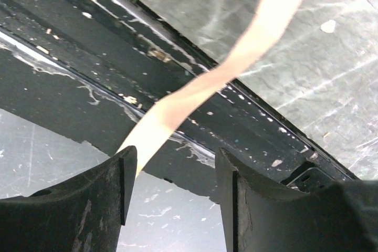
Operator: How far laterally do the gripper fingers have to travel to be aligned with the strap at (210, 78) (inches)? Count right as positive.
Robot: 1.0
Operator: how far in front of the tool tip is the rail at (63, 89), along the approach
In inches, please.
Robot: 1.8
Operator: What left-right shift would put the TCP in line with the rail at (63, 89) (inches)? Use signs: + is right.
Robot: -3.3
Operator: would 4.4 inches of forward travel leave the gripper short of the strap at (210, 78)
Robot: No
